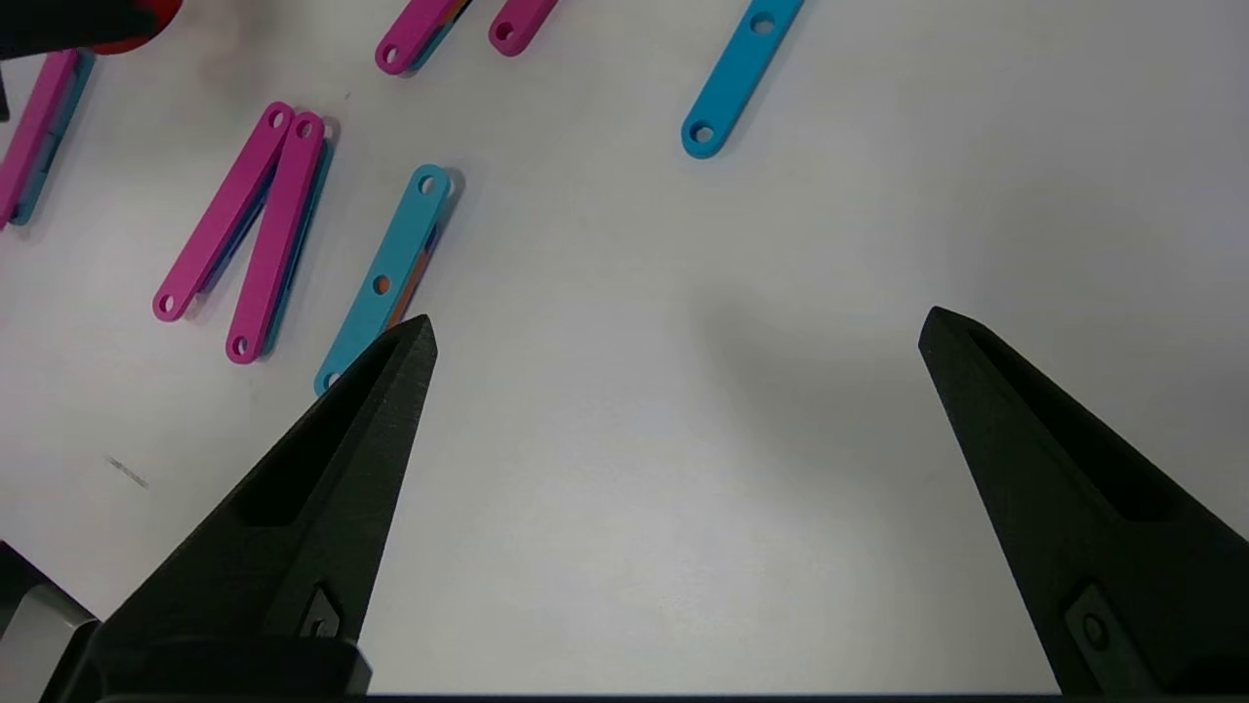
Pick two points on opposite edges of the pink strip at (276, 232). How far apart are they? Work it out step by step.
Actual size ~ 12.9 cm
Edges: (239, 362), (312, 113)
Apparent size = sqrt((312 - 239)**2 + (362 - 113)**2) = 259 px
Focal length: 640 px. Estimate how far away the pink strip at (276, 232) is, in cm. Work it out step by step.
Distance = focal length * actual size / apparent size = 640 * 12.9 / 259 = 31.9 cm
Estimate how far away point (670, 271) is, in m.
0.26
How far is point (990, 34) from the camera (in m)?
0.24
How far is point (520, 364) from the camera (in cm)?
27.7
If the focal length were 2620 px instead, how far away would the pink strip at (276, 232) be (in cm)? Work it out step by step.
Distance = focal length * actual size / apparent size = 2620 * 12.9 / 259 = 130.5 cm
